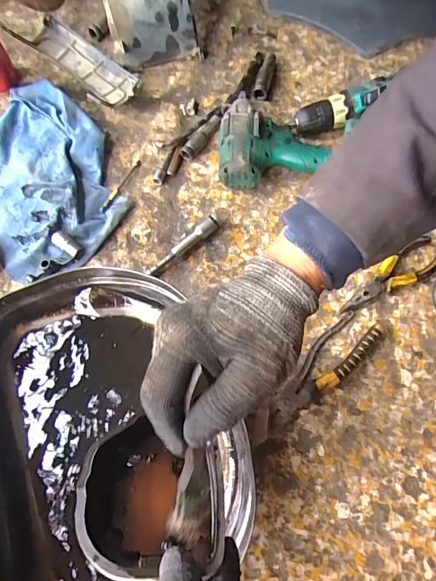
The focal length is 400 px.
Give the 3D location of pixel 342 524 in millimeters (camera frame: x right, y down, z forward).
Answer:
(135, 255, 422)

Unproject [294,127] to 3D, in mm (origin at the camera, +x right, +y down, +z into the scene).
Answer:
(110, -234, 584)

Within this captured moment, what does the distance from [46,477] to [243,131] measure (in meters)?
0.48

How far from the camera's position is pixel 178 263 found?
20.84 inches

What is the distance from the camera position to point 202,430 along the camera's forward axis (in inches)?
8.78

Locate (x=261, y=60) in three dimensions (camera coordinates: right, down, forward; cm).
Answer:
(6.8, -35.9, 63.6)

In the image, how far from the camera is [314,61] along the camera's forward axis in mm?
660

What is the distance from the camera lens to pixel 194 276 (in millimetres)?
524

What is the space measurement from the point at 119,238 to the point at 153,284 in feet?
0.41

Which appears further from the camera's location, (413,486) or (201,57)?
(201,57)

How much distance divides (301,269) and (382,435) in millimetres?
314

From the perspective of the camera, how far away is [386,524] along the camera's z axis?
42.1 cm

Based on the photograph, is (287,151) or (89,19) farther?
(89,19)

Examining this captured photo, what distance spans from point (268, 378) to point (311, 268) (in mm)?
72

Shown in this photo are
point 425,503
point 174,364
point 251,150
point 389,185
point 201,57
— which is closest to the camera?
point 174,364

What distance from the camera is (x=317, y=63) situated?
651 mm

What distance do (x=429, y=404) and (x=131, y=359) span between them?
0.36 meters

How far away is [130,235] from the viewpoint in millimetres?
543

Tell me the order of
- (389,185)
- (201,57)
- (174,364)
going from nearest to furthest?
(174,364) → (389,185) → (201,57)

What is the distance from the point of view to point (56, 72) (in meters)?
0.64

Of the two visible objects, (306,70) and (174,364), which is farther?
(306,70)

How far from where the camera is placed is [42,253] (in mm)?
523

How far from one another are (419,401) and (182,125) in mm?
500
